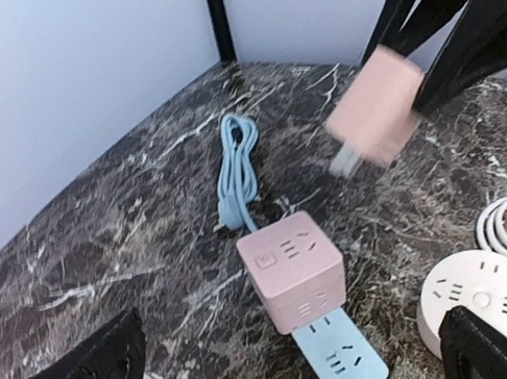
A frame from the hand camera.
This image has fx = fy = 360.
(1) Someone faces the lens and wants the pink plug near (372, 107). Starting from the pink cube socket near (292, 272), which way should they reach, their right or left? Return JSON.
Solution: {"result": "left"}
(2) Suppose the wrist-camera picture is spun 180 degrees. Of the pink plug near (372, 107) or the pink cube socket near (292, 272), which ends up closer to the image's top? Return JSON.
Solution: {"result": "the pink cube socket"}
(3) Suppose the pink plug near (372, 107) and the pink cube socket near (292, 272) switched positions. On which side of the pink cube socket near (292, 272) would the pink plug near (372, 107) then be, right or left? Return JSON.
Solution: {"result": "left"}
